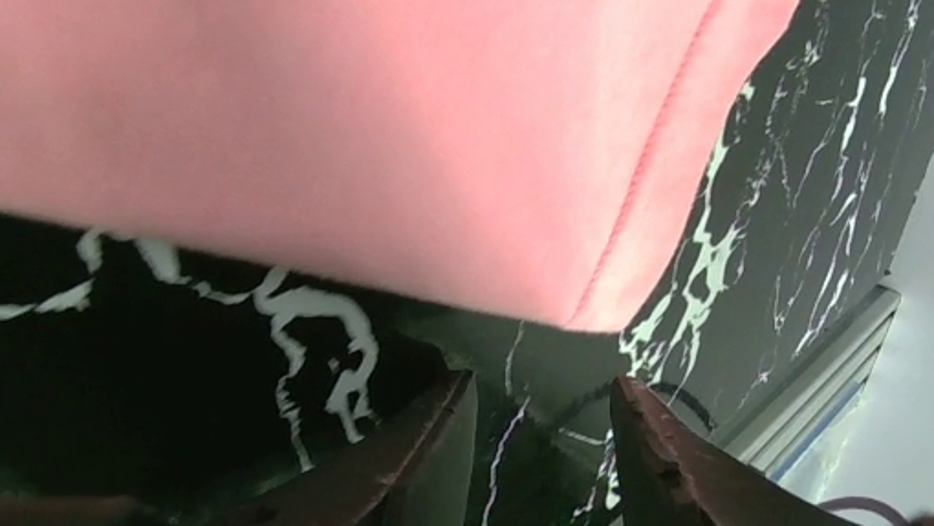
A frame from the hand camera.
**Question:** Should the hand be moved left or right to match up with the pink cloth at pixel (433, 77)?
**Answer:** left

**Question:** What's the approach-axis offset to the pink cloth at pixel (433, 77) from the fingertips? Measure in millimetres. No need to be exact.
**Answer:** 14

